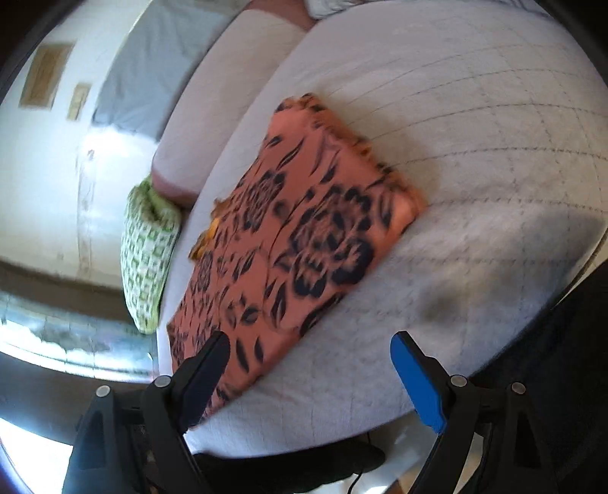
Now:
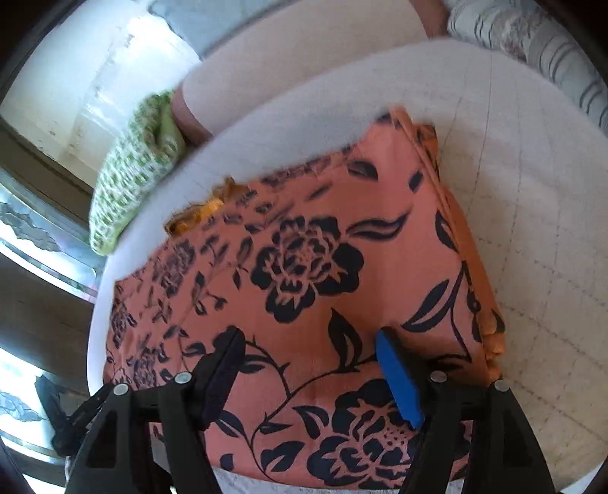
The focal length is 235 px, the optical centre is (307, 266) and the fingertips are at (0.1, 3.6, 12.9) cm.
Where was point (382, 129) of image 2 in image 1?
[279, 115]
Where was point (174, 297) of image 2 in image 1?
[208, 286]
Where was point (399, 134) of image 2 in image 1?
[290, 111]
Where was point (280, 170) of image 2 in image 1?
[244, 173]
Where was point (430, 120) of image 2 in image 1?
[313, 89]
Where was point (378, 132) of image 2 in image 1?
[277, 118]
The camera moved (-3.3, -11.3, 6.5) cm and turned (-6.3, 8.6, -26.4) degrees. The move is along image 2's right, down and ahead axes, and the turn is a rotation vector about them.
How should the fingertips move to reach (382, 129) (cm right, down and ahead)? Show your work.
Same point in image 1: (279, 115)
Lens distortion: too large to triangulate
Estimated depth: about 15.9 cm
Right of the camera: about 6.0 cm
Down from the camera: about -11.1 cm
Offset = (right, down, depth) - fingertips = (6.0, -11.1, 15.9) - (0.1, 3.6, 12.9) = (5.9, -14.7, 3.0) cm
Between the fingers? no
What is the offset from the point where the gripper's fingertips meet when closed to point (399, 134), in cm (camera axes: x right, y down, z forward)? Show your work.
Same point in image 1: (290, 111)
Lens distortion: too large to triangulate
Estimated depth: about 14.5 cm
Right of the camera: about 6.9 cm
Down from the camera: about -9.9 cm
Offset = (right, down, depth) - fingertips = (6.9, -9.9, 14.5) - (0.1, 3.6, 12.9) = (6.8, -13.5, 1.6) cm
Between the fingers? no
